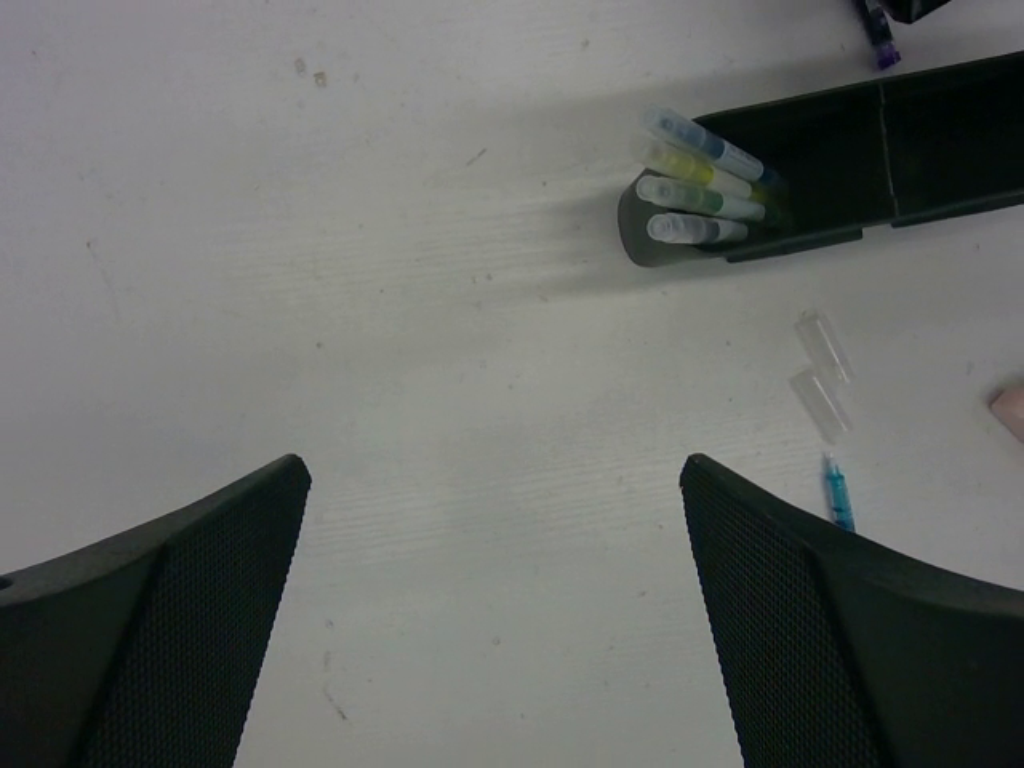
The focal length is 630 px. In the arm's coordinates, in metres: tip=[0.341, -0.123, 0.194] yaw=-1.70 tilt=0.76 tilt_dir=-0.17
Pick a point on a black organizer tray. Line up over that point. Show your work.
Black organizer tray: at (919, 148)
Where the gripper would land: (488, 407)
Gap right in the image ≈ 0.181 m
Gap up in the image ≈ 0.118 m
Image right, in the arm's axes = (cos(yaw), sin(yaw)) = (cos(-1.70), sin(-1.70)) = (-0.129, -0.992)
Image up, in the arm's axes = (-sin(yaw), cos(yaw)) = (0.992, -0.129)
Move = gap right × image right + gap up × image up = 0.181 × (-0.129, -0.992) + 0.118 × (0.992, -0.129) = (0.094, -0.195) m
Target = tip + move = (0.341, -0.123) + (0.094, -0.195) = (0.435, -0.318) m
Length of the move = √(0.094² + (-0.195)²) = 0.216 m
Already lined up (within 0.02 m)? 0.216 ≥ 0.02, so no
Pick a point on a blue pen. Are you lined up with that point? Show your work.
Blue pen: at (837, 484)
Where the gripper would land: (488, 407)
Gap right in the image ≈ 0.194 m
Gap up in the image ≈ -0.042 m
Image right, in the arm's axes = (cos(yaw), sin(yaw)) = (cos(-1.70), sin(-1.70)) = (-0.129, -0.992)
Image up, in the arm's axes = (-sin(yaw), cos(yaw)) = (0.992, -0.129)
Move = gap right × image right + gap up × image up = 0.194 × (-0.129, -0.992) + (-0.042) × (0.992, -0.129) = (-0.067, -0.187) m
Target = tip + move = (0.341, -0.123) + (-0.067, -0.187) = (0.274, -0.310) m
Length of the move = √((-0.067)² + (-0.187)²) = 0.199 m
Lined up (within 0.02 m)? 0.199 ≥ 0.02, so no
